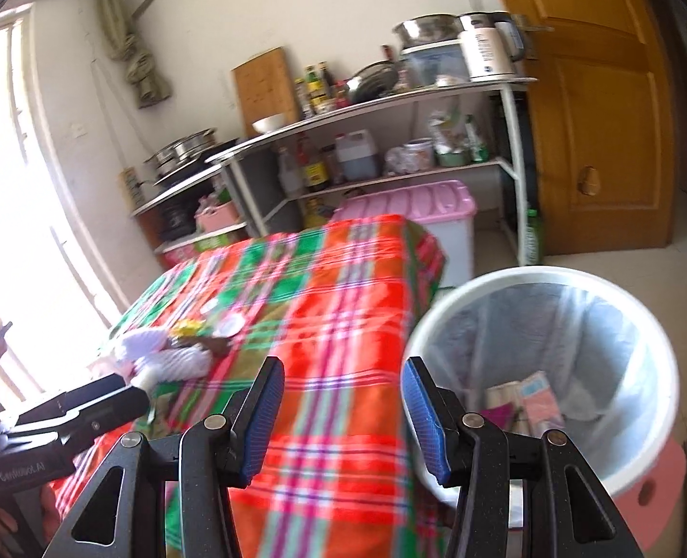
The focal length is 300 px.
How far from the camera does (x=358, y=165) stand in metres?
1.203

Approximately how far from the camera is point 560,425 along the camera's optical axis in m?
0.214

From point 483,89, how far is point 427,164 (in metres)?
0.432

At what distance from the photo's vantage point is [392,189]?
4.053 ft

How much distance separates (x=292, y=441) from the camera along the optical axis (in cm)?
19.4

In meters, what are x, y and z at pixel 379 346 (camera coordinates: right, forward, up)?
(0.031, 0.246, -0.057)

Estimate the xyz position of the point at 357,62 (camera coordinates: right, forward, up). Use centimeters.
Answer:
(6.3, 106.9, 97.5)

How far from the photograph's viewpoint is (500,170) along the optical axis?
3.685ft

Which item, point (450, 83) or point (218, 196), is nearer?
point (450, 83)

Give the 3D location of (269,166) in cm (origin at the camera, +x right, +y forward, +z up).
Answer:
(-33.9, 127.2, 52.1)

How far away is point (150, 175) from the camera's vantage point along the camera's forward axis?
1.338 m

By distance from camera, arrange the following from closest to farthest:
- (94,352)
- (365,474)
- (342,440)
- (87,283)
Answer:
(365,474) < (342,440) < (94,352) < (87,283)

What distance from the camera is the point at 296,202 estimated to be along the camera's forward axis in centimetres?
142.0

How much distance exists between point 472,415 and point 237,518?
179 mm

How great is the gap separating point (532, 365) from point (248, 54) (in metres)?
1.653

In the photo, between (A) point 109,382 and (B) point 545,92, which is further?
(B) point 545,92

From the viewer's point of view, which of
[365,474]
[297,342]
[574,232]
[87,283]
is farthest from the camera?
[87,283]

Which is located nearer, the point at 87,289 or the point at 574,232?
the point at 574,232

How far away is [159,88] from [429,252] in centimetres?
180.5

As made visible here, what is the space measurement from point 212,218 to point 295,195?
40.1cm

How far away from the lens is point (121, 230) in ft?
3.890

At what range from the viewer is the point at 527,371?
28.7cm

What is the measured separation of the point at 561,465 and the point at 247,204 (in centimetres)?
120.5
